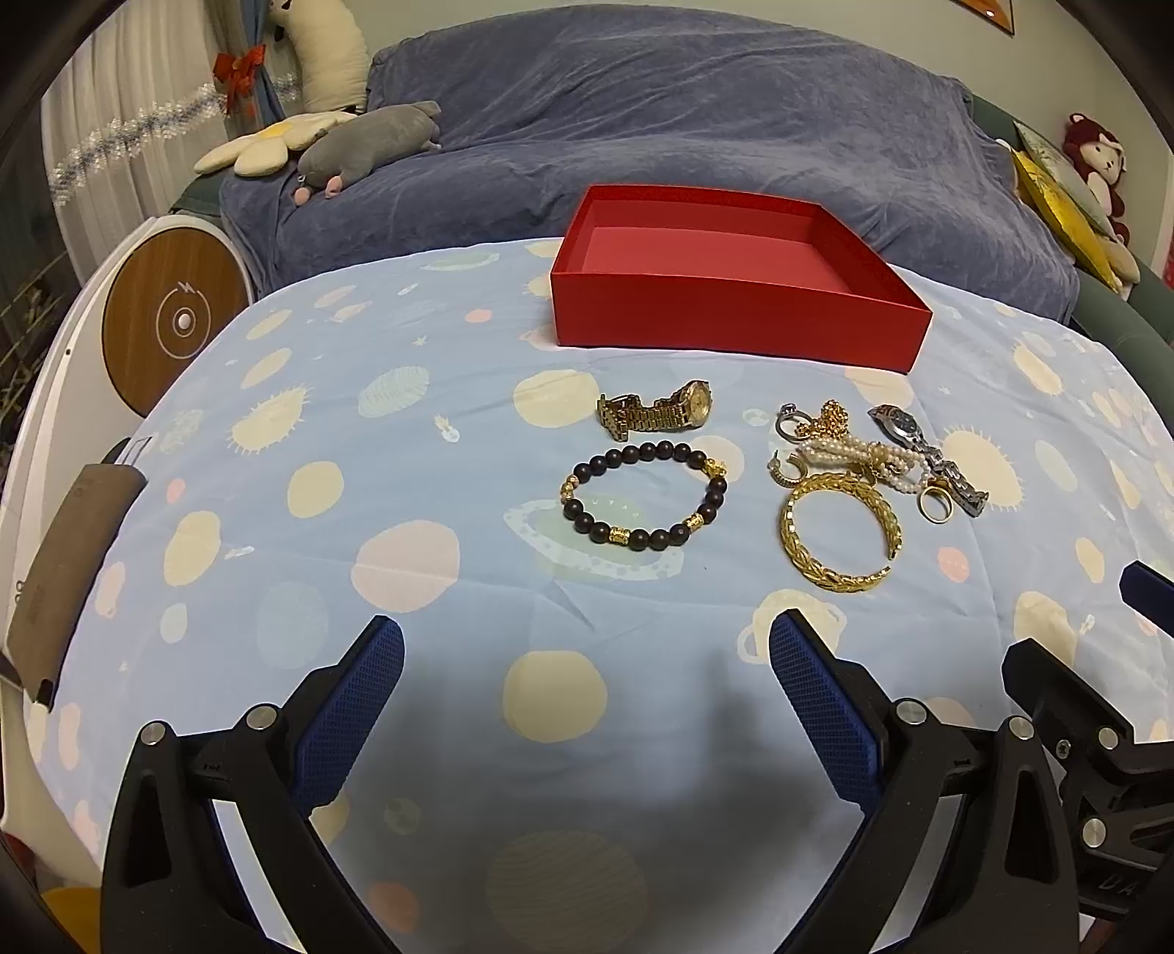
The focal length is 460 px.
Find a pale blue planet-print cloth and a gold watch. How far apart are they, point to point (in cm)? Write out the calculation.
Pale blue planet-print cloth: at (588, 763), depth ≈ 12.6 cm
Gold watch: at (687, 409), depth ≈ 21.1 cm
Offset in the image plane ≈ 13.4 cm
Depth offset = 21.1 − 12.6 = 8.5 cm
Distance = √(offset in the image plane² + depth offset²) = √(13.4² + 8.5²) = 15.9 cm
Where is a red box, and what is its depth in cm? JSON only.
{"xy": [658, 260], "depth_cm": 35.3}
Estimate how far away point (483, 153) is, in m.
0.81
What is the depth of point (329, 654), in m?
0.15
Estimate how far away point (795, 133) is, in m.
0.82
